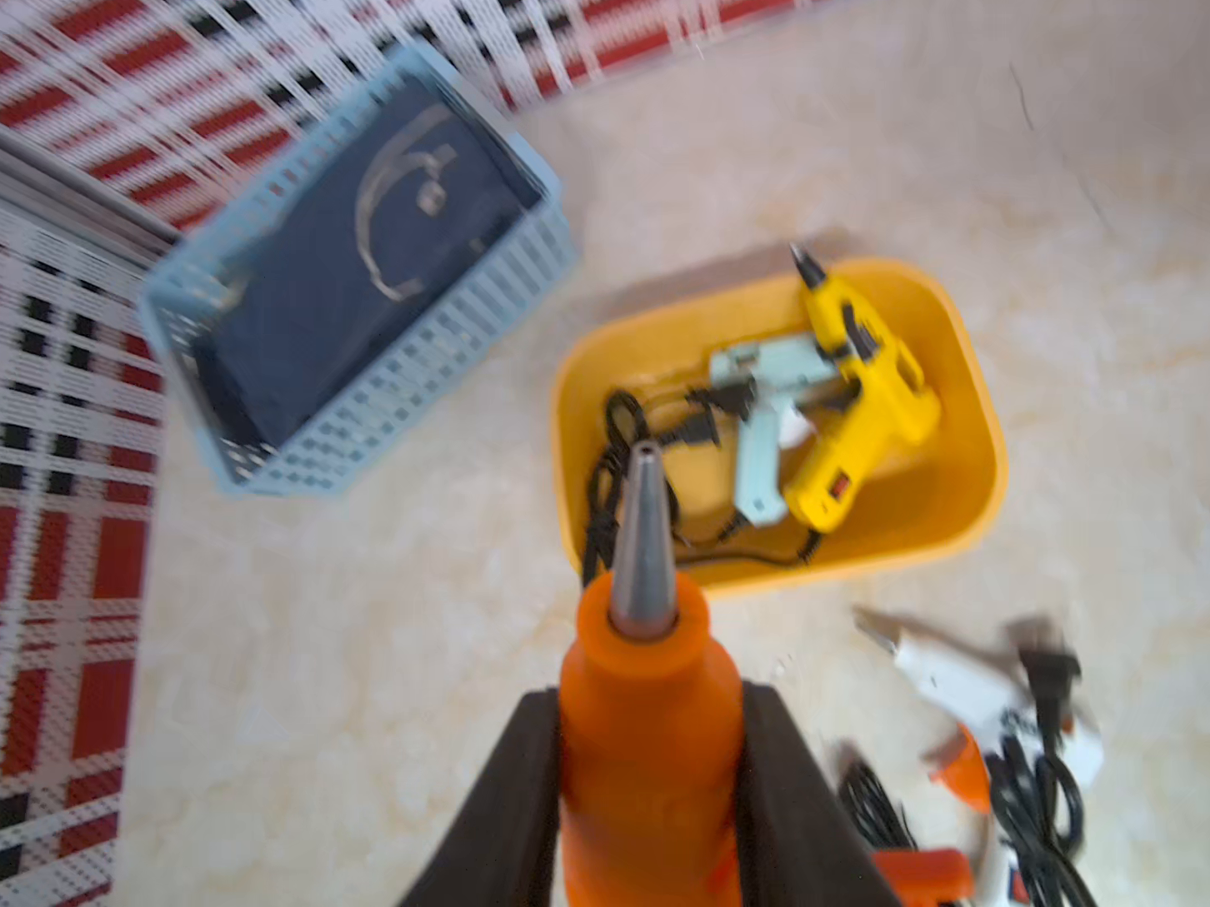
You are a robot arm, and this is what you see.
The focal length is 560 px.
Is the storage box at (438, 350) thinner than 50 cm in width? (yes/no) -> yes
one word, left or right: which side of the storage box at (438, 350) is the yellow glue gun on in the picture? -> right
